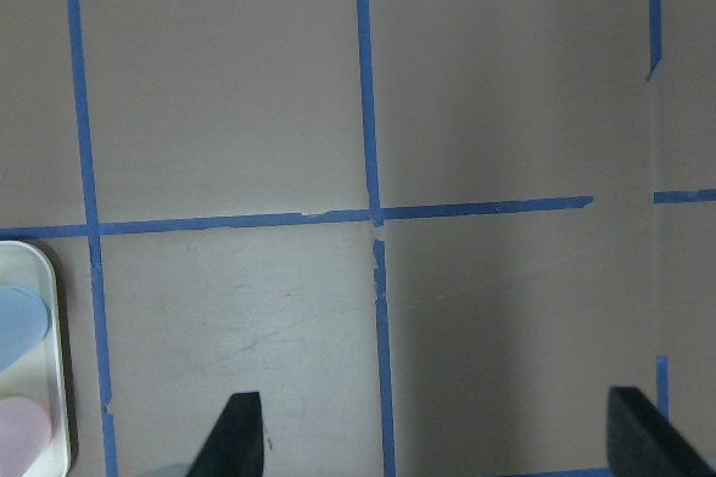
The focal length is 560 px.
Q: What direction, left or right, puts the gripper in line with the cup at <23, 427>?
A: Left, I think.
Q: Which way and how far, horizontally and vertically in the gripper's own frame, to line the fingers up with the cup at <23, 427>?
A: You'd move 30.6 cm to the left and 15.7 cm down.
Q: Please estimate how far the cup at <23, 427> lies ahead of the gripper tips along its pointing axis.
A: Looks like 27.0 cm.
